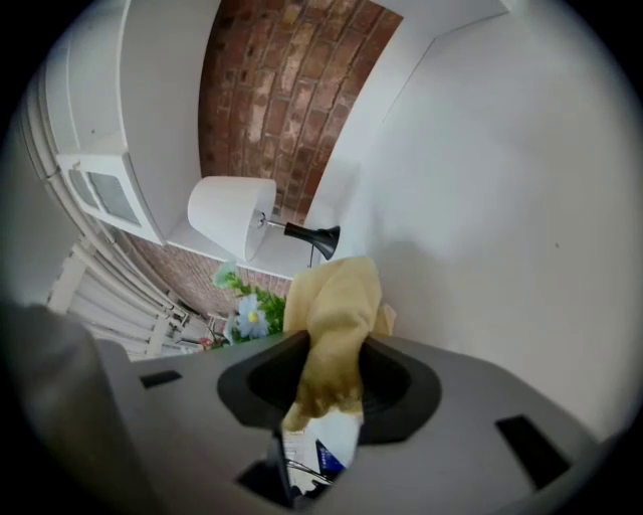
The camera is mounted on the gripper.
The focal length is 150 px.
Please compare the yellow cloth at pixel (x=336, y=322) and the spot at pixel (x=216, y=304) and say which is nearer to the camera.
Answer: yellow cloth at pixel (x=336, y=322)
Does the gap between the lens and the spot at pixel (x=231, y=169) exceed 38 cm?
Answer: yes
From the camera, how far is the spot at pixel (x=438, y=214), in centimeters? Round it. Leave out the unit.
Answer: 12
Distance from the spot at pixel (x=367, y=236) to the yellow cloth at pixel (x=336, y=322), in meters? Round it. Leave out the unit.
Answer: 0.18
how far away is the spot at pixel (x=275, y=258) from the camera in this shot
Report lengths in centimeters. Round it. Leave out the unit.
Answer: 46
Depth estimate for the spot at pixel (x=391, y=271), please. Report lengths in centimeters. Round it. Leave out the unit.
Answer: 17
